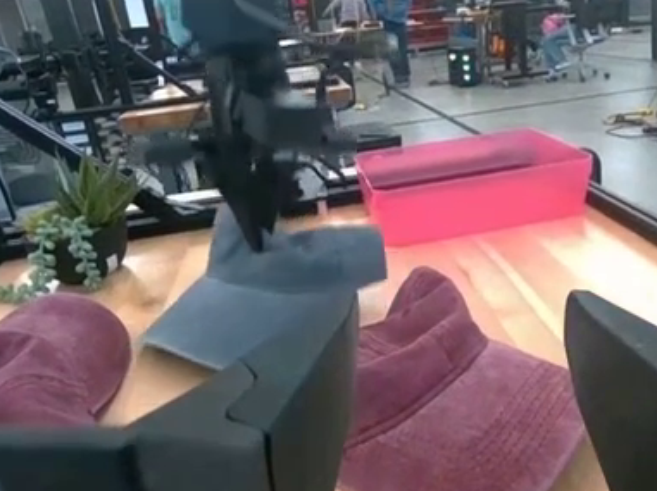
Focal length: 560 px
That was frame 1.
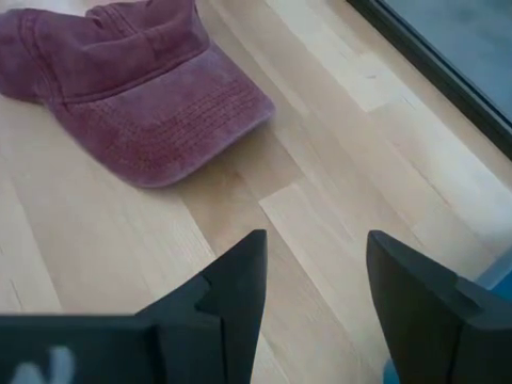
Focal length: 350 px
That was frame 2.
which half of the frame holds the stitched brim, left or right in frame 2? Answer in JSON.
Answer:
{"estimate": "left"}
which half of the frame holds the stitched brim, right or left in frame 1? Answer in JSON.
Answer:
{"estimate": "right"}
